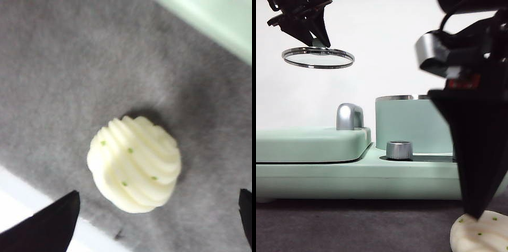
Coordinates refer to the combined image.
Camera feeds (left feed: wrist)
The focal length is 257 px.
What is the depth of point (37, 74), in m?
0.165
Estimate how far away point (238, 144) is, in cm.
15.6
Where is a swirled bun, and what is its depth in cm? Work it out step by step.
Pixel: (135, 165)
Edge pixels: (97, 133), (172, 193)
Apparent size = sqrt((172 - 97)^2 + (193 - 133)^2) = 96 px
True size: about 5.5 cm
Depth = focal length * true size / apparent size = 257 * 5.5 / 96 = 14.7 cm
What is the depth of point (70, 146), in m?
0.172
